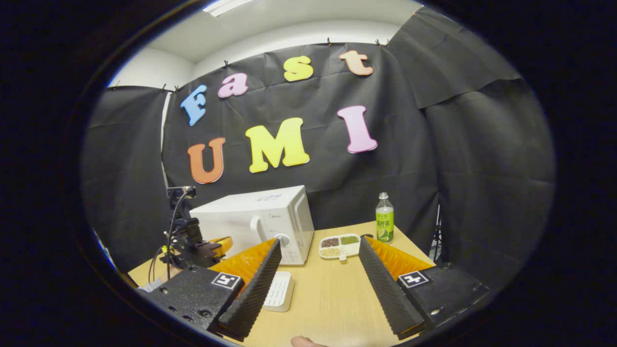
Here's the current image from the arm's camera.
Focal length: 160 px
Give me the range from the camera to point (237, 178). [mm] 881 mm
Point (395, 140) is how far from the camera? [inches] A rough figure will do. 30 in
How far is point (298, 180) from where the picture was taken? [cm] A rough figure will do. 86 cm
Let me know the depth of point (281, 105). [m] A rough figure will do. 0.87 m
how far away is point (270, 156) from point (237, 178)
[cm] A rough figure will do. 25 cm
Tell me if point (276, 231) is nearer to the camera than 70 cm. Yes
